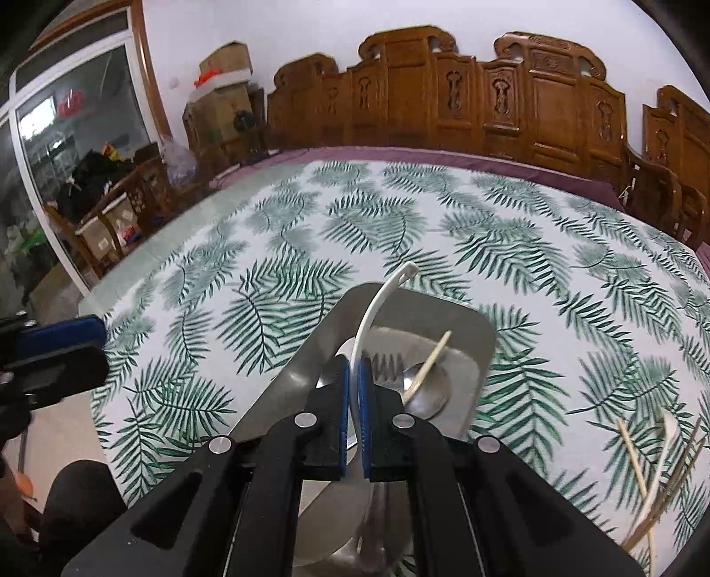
How far is point <234, 503> from where the picture was taken?
5.4 centimetres.
If you measured from the camera, would point <249, 414> or point <256, 310> be closer?
Point <249, 414>.
What depth does the camera see point <149, 405> at?
22.3 centimetres.
camera distance: point <238, 174> less than point <381, 379>?
No.
how far apart point <149, 405> and point <381, 379>
25.4 centimetres.
